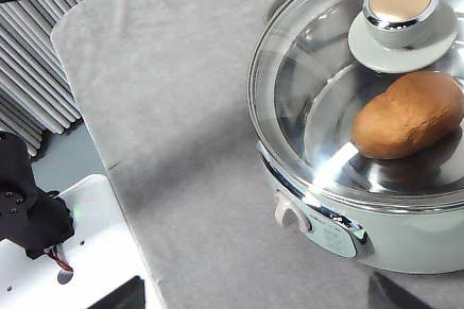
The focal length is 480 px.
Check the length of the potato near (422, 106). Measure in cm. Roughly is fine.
About 9 cm

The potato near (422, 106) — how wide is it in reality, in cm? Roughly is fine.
About 6 cm

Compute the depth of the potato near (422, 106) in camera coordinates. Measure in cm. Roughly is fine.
About 37 cm

